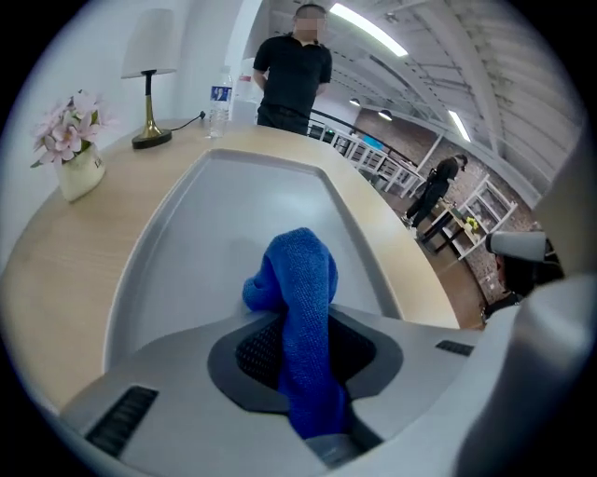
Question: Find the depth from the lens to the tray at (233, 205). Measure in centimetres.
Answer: 17.5 cm

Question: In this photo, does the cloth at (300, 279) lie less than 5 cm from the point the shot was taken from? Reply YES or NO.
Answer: NO

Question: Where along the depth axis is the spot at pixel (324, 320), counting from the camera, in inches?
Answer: 3.1 in

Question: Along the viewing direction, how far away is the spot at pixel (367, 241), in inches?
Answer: 7.3 in

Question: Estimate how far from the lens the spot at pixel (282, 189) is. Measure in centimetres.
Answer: 23.3 cm

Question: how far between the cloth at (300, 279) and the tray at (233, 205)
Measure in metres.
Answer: 0.142 m

